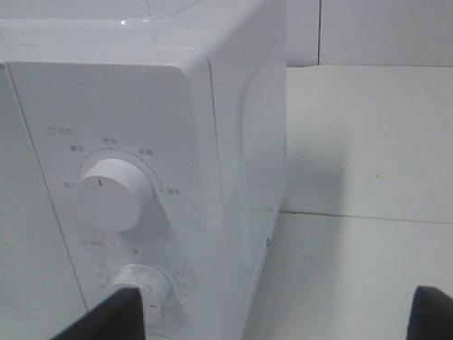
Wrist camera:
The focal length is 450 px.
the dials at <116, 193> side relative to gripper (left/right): left
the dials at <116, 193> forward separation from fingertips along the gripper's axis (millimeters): 123
